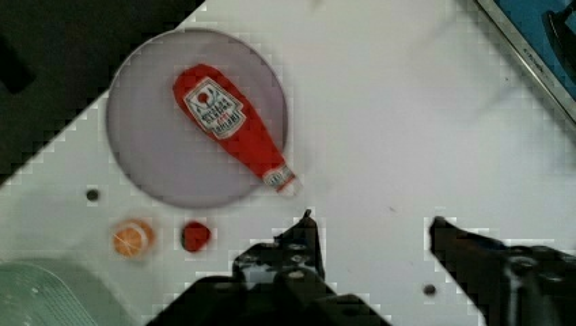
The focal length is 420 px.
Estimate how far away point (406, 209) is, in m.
0.58
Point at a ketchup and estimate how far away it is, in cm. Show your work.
Position in the image: (234, 129)
Edges: (184, 73), (297, 186)
Apparent size = √((297 − 184)² + (186 − 73)²) = 160 px
Physical size ≈ 21.0 cm
Distance from the camera = focal length × physical size ÷ apparent size = 420 × 21.0 ÷ 160 = 55.1 cm
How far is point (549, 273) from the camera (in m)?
0.11
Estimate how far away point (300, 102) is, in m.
0.57
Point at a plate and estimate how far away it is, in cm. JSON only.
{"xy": [150, 156], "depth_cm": 56.4}
